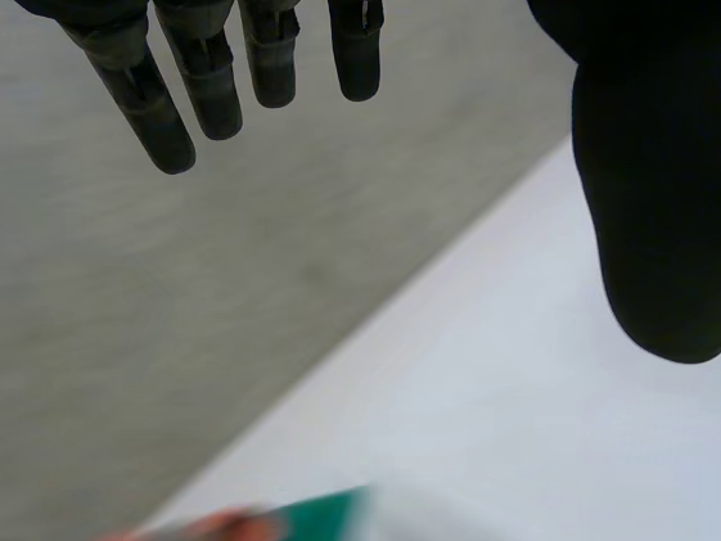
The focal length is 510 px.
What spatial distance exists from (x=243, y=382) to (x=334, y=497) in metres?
0.291

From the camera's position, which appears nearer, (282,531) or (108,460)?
(282,531)

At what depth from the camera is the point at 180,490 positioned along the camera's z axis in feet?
2.008

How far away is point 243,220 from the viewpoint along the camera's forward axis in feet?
2.128

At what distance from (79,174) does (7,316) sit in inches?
6.43

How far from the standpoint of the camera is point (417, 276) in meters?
0.774

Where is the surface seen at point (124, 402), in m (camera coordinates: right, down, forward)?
(-0.272, 0.153, 0.580)

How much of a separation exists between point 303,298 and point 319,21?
0.385 m

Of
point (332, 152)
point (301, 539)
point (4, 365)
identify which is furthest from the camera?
point (332, 152)

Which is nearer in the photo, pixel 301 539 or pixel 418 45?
pixel 301 539

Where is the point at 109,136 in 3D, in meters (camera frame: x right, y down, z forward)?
(-0.274, -0.146, 0.560)

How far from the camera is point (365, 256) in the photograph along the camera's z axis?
0.739m

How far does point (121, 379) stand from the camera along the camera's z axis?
1.894 feet

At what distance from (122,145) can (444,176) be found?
18.21 inches

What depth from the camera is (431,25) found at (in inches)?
31.40

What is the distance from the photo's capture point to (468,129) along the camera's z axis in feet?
2.721

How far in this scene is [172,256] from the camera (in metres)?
0.603

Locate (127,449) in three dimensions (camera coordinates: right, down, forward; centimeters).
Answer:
(-27.1, 20.8, 58.4)

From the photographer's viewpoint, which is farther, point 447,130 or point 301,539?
point 447,130

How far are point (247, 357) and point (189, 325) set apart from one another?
8.6 centimetres

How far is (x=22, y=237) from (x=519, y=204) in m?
0.658

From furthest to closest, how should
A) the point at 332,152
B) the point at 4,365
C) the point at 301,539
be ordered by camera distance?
1. the point at 332,152
2. the point at 4,365
3. the point at 301,539

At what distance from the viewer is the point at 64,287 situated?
1.768ft
